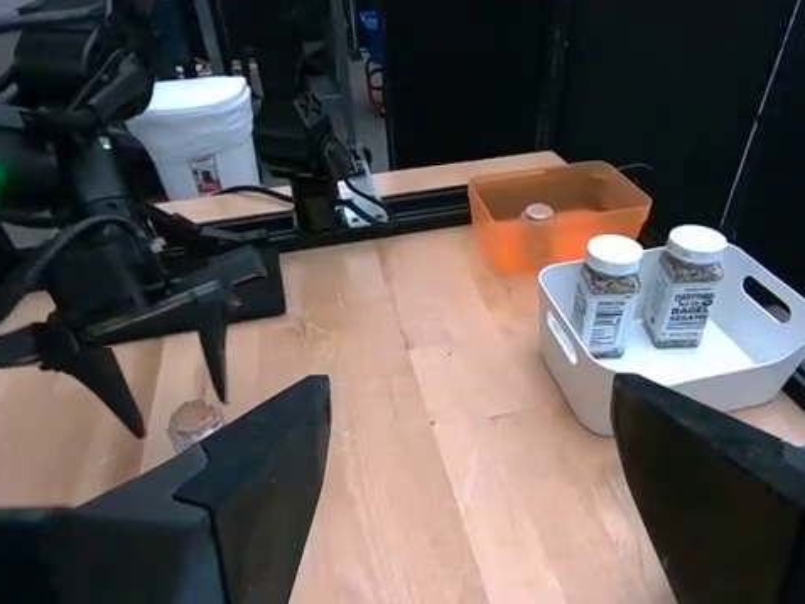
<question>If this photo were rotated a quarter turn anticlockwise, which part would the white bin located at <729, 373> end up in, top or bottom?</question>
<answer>top</answer>
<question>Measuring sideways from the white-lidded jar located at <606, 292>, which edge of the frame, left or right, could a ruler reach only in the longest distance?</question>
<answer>left</answer>
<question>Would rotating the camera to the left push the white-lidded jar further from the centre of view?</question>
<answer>yes</answer>
